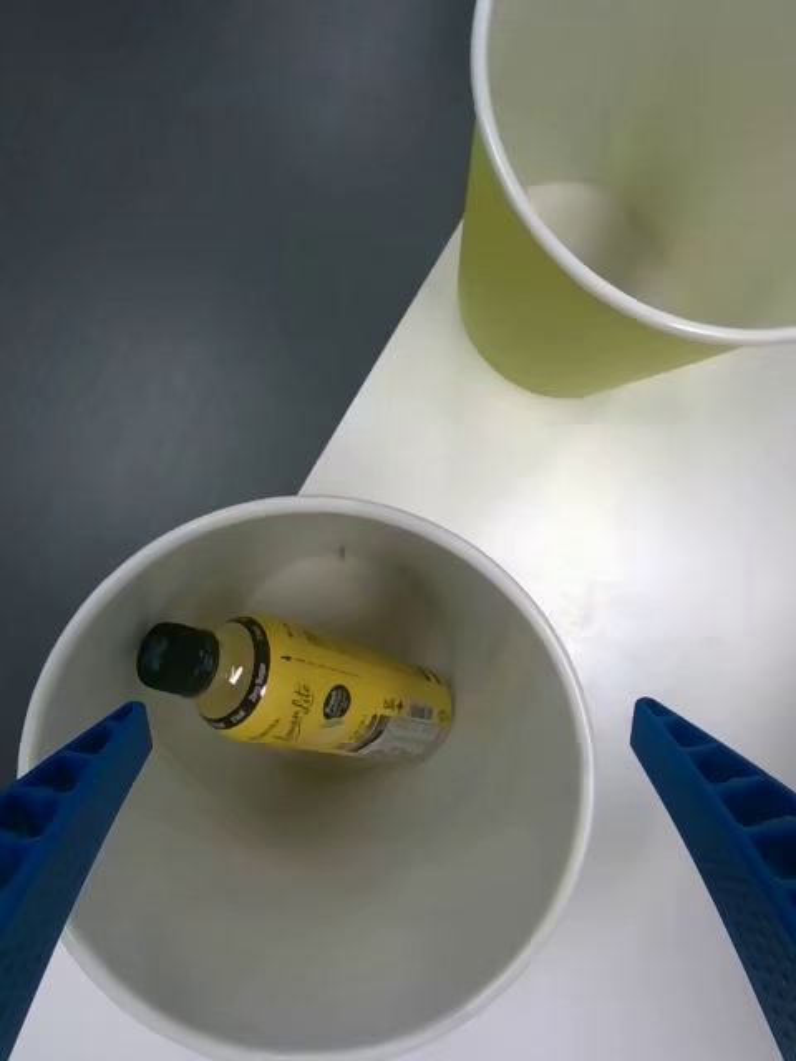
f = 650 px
In this picture, how far from the camera is the gray bin near x=548, y=861?
250 millimeters
open gripper how much for the plastic bottle near x=309, y=697?
61 millimeters
From this vantage point, how far off is the plastic bottle near x=309, y=697?
317 millimeters
